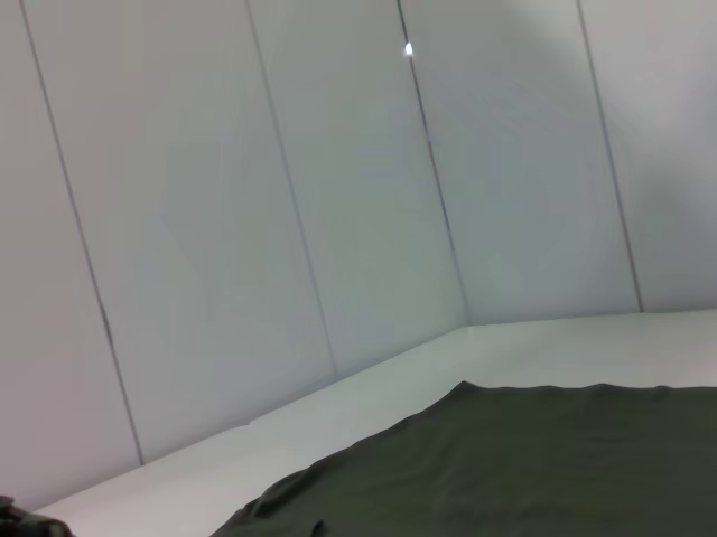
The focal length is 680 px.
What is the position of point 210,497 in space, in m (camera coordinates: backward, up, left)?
(-0.766, -0.255, 0.173)

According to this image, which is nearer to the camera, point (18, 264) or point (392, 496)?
point (392, 496)

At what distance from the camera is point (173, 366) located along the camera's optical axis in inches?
40.19

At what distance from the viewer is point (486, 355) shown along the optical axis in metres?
1.16

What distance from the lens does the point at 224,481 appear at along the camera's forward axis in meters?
0.81

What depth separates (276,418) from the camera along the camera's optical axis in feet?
3.48

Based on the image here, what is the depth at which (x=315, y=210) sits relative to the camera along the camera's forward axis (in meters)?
1.24

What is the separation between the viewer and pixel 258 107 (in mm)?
1175

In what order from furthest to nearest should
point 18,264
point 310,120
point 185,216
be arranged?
point 310,120, point 185,216, point 18,264

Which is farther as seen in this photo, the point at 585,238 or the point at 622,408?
the point at 585,238

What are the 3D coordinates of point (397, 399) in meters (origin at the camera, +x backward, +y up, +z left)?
(-1.001, -0.192, -0.048)

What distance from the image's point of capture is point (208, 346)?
1064 mm

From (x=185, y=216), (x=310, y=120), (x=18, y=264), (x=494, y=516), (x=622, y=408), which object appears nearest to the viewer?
(x=494, y=516)

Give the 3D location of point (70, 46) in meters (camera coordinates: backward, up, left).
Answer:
(-0.969, 0.317, 0.417)

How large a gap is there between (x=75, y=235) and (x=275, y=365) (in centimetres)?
38.1

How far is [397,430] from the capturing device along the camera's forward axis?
2.777 feet

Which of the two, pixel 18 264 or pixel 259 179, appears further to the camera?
pixel 259 179

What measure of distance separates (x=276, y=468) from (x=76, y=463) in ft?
0.98

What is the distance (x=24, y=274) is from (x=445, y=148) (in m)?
0.85

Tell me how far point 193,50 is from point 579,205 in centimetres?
71.9

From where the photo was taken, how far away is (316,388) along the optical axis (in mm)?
1201

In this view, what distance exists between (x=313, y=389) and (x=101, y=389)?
37.2 centimetres

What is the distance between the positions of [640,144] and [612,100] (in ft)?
0.29
